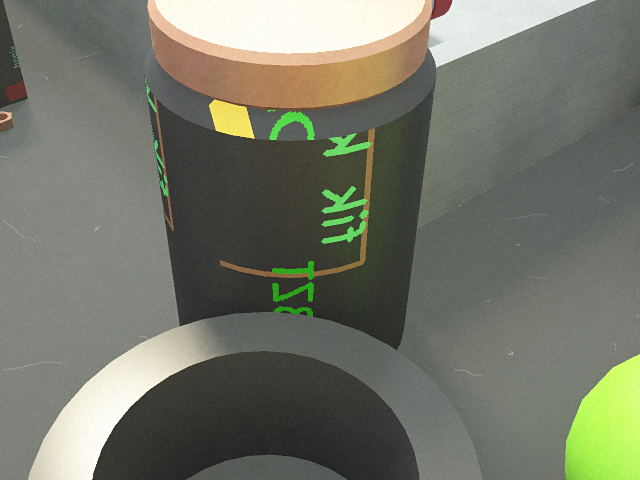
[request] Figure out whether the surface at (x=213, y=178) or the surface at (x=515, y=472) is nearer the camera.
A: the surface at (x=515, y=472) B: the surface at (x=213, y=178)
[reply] B: the surface at (x=213, y=178)
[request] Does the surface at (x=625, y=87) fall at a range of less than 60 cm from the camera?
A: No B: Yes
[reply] B: Yes
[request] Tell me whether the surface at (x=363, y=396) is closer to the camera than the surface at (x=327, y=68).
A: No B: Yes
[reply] A: No
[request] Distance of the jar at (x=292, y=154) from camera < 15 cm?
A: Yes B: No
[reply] B: No
